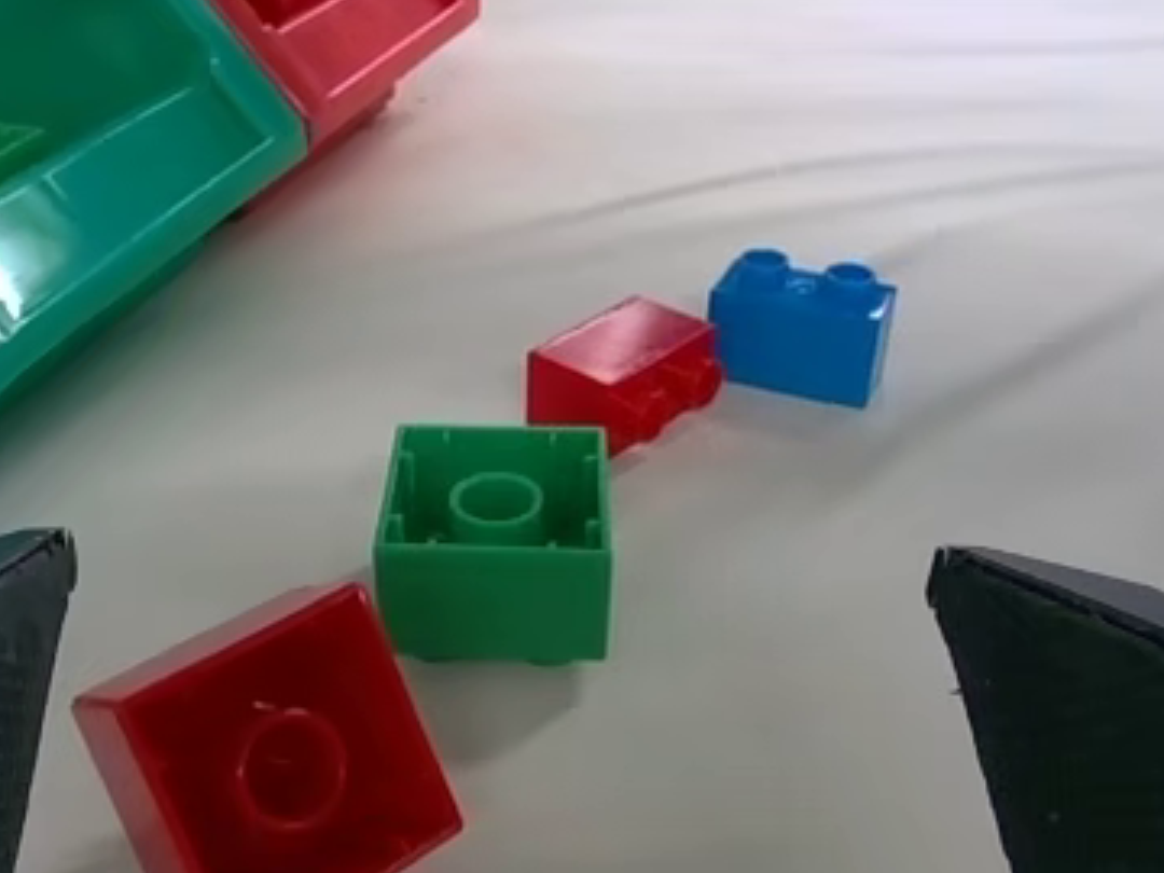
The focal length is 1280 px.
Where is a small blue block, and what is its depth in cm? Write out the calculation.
Pixel: (800, 334)
Opposite edges: (708, 310), (886, 340)
Apparent size = √((886 − 708)² + (340 − 310)²) = 181 px
Actual size ≈ 3.3 cm
Distance = focal length × actual size / apparent size = 1280 × 3.3 / 181 = 23.3 cm
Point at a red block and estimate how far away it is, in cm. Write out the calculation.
Pixel: (263, 754)
Opposite edges: (134, 846), (415, 708)
Apparent size = √((415 − 134)² + (846 − 708)²) = 313 px
Actual size ≈ 3.5 cm
Distance = focal length × actual size / apparent size = 1280 × 3.5 / 313 = 14.3 cm
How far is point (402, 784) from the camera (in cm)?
14.7
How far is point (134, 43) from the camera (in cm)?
30.4
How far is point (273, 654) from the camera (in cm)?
14.2
